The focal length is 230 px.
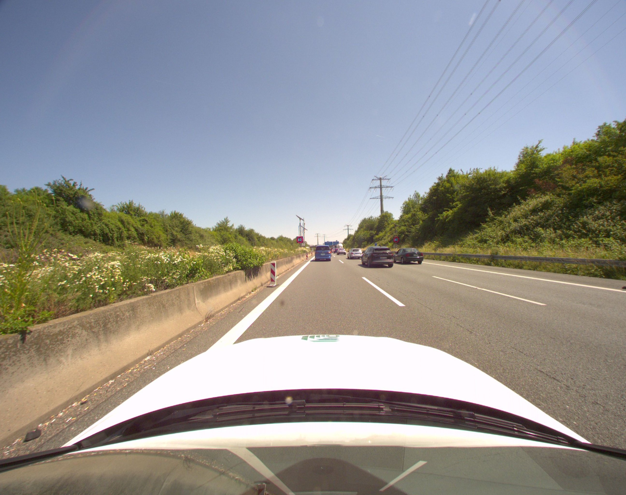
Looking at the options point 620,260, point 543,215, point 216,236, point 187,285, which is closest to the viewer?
point 187,285

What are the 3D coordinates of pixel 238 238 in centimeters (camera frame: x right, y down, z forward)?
(-2513, -233, 7419)

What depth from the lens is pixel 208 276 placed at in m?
5.86

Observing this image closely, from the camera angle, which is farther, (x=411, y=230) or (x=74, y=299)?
(x=411, y=230)

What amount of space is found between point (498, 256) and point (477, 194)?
15326mm

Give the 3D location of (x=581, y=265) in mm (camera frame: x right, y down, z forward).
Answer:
(13114, 957, 11623)

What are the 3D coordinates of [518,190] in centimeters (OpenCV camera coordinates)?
(2417, -663, 2810)

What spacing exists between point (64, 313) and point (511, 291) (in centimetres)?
1051

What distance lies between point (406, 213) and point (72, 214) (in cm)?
6447

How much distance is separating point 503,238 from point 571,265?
32.7ft

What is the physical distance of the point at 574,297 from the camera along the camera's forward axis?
21.4 feet

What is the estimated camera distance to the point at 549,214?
18.5 metres

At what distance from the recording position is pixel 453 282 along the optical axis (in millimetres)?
9486

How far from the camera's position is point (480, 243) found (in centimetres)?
2387

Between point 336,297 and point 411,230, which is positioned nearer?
point 336,297

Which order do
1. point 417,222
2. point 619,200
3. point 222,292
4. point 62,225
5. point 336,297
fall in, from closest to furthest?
point 222,292 → point 336,297 → point 619,200 → point 62,225 → point 417,222

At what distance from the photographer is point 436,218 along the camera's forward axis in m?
38.1

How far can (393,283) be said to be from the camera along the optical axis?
9.71m

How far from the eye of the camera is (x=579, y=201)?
17.4 m

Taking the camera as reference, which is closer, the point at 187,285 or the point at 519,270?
the point at 187,285

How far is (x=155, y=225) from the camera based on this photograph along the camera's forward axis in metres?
39.6

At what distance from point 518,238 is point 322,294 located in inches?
728

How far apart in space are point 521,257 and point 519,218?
9.07 m
